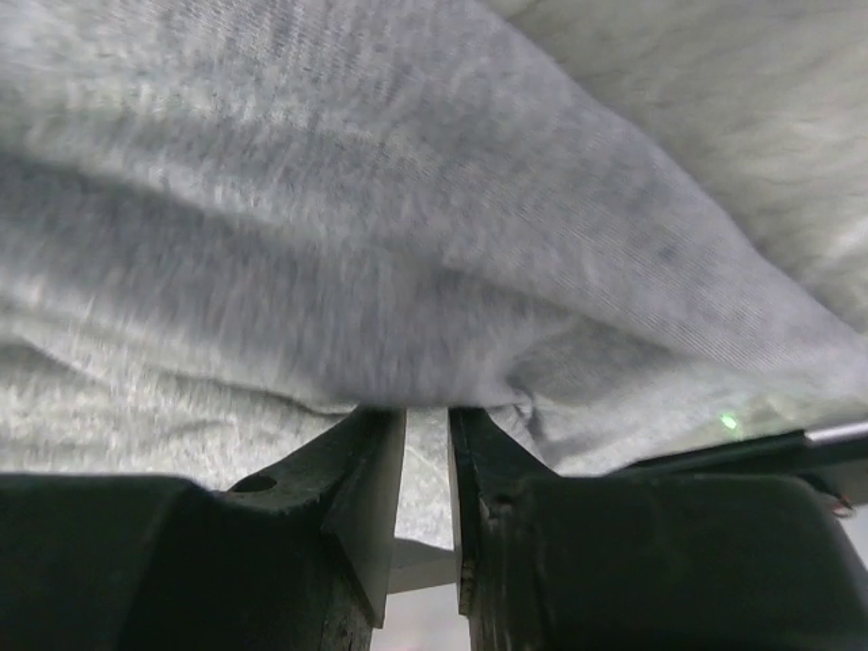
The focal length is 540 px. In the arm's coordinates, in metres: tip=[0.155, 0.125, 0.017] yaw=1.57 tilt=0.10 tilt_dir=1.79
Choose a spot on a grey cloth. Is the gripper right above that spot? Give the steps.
Grey cloth: pixel (285, 213)
Going straight down, the gripper lands at: (425, 389)
Error right in the image ≈ -0.023 m
Error up in the image ≈ 0.066 m
Image right, in the arm's axes = (cos(yaw), sin(yaw)) = (cos(1.57), sin(1.57)) = (0.001, 1.000)
Image up, in the arm's axes = (-sin(yaw), cos(yaw)) = (-1.000, 0.001)
Move = error right × image right + error up × image up = -0.023 × (0.001, 1.000) + 0.066 × (-1.000, 0.001) = (-0.066, -0.023) m
New position = tip + move = (0.155, 0.125) + (-0.066, -0.023) = (0.089, 0.102) m
Length of the move = √((-0.066)² + (-0.023)²) = 0.070 m
Lined up (within 0.02 m)? 0.070 ≥ 0.02, so no
